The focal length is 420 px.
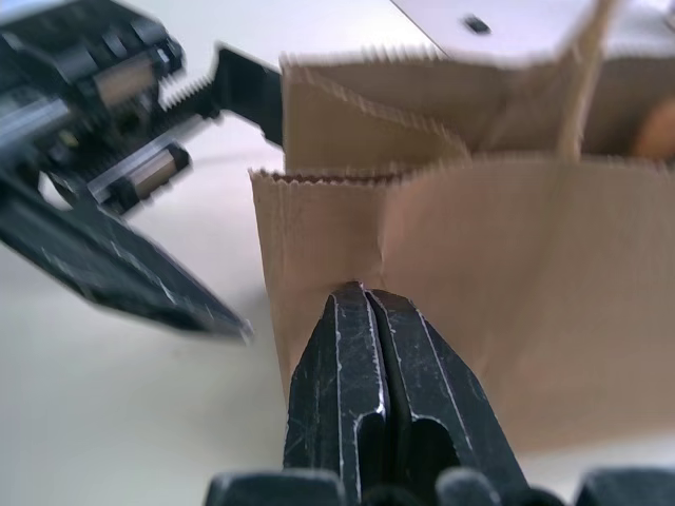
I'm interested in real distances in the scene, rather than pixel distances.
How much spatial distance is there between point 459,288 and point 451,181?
0.029 metres

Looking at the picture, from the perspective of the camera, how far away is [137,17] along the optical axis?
0.130m

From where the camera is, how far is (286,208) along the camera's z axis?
0.090 metres

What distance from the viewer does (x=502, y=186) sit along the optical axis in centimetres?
9.1

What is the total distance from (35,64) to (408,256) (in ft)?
0.368

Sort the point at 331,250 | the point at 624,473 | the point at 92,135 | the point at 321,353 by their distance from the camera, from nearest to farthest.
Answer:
the point at 624,473
the point at 321,353
the point at 331,250
the point at 92,135

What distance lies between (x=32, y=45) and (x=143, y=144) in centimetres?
4.3

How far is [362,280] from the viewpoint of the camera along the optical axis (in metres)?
0.100

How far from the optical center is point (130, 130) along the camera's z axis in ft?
0.469

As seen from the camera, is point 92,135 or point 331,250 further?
point 92,135

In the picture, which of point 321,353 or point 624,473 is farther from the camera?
point 321,353

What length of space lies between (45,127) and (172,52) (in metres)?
0.046

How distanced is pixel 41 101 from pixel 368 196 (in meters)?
0.099

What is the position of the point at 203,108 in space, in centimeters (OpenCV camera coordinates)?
(-5.2, -5.8, 16.7)

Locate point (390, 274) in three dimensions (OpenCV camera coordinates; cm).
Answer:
(1.4, 0.5, 10.0)

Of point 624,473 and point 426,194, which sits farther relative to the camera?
point 426,194

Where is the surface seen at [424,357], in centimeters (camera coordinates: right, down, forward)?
(1.5, 1.7, 6.6)

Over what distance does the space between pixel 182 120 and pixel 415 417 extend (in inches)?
5.69

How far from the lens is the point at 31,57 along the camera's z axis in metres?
0.110

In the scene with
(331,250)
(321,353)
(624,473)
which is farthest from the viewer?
(331,250)

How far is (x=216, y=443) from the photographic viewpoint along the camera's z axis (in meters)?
0.162

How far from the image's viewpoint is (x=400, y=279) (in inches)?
3.97

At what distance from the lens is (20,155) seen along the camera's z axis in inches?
4.39
